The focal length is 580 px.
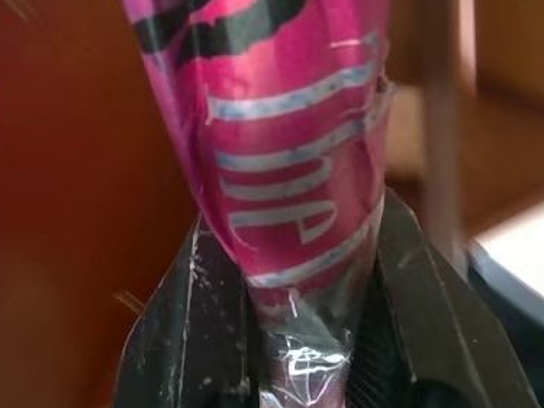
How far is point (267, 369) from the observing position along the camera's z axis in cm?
7.2

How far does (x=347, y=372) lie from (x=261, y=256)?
0.83 inches

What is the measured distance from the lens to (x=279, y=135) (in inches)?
2.15

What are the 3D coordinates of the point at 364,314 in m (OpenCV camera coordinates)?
(0.011, 0.013, 0.069)

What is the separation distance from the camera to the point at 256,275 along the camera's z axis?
6.4 centimetres

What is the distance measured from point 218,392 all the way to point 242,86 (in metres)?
0.031

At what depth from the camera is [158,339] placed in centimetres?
6.3

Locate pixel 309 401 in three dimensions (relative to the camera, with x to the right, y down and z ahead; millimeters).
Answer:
(5, 25, 75)

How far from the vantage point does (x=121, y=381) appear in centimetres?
6.1

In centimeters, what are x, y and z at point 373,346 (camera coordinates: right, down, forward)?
(1.1, 1.6, 6.7)

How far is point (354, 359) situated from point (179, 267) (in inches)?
0.95

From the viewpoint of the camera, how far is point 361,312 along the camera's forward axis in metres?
0.069

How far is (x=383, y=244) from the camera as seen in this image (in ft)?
0.231

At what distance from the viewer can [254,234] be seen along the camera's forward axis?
60 millimetres

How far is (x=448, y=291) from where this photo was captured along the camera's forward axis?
0.066 meters
